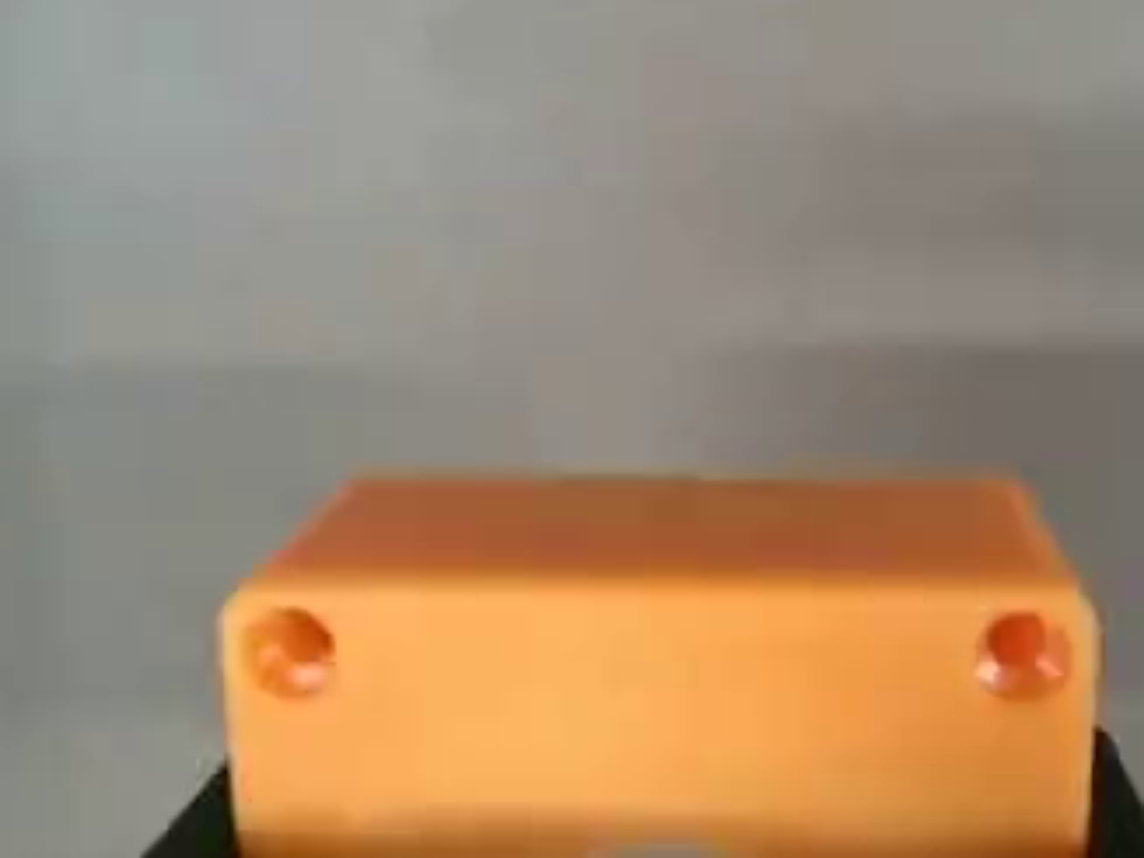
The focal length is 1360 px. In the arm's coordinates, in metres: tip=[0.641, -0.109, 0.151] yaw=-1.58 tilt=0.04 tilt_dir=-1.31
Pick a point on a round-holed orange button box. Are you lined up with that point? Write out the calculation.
Round-holed orange button box: pixel (659, 782)
Going straight down, the gripper lands at: (707, 464)
Gap right in the picture ≈ -0.001 m
Gap up in the picture ≈ 0.014 m (measured parallel to the ground, though from here the point appears below the landing spot)
Picture right, in the arm's axes = (cos(yaw), sin(yaw)) = (cos(-1.58), sin(-1.58)) = (-0.009, -1.000)
Picture up, in the arm's axes = (-sin(yaw), cos(yaw)) = (1.000, -0.009)
Move = gap right × picture right + gap up × picture up = -0.001 × (-0.009, -1.000) + 0.014 × (1.000, -0.009) = (0.014, 0.001) m
Target = tip + move = (0.641, -0.109) + (0.014, 0.001) = (0.655, -0.108) m
Length of the move = √(0.014² + 0.001²) = 0.014 m
Lined up (within 0.02 m)? 0.014 < 0.02, so yes
